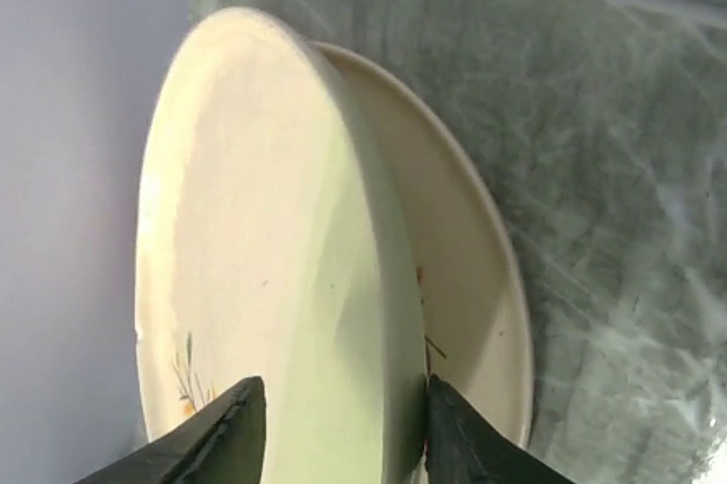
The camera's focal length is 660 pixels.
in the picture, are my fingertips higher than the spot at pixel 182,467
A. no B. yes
B
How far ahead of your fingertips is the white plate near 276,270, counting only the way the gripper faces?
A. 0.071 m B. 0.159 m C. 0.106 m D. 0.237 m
A
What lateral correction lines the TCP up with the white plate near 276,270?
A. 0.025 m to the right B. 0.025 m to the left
B
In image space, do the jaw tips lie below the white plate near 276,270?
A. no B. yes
B
